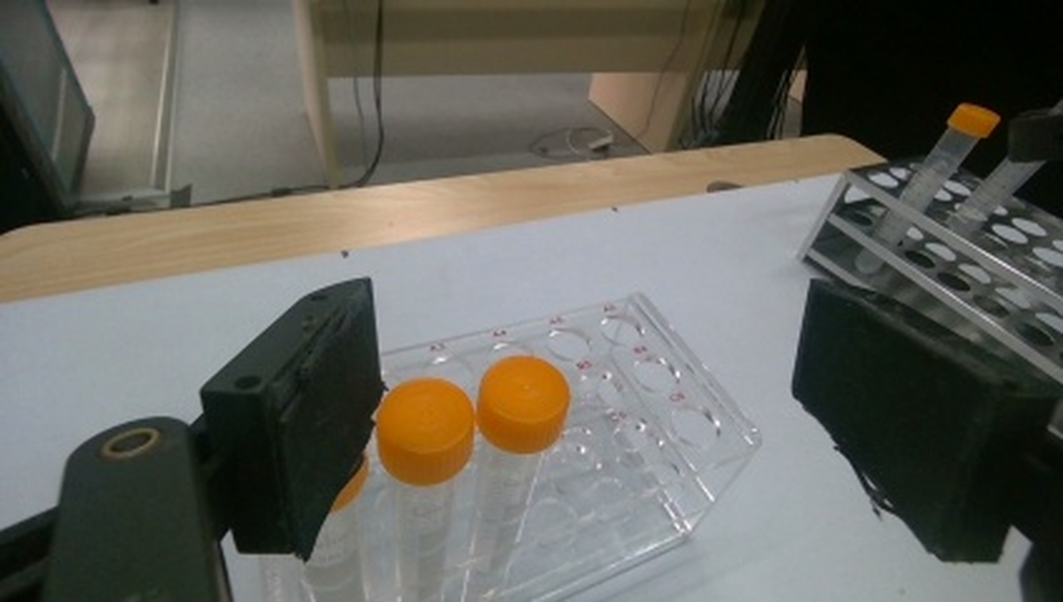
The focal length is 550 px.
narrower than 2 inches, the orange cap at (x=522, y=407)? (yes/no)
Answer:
Yes
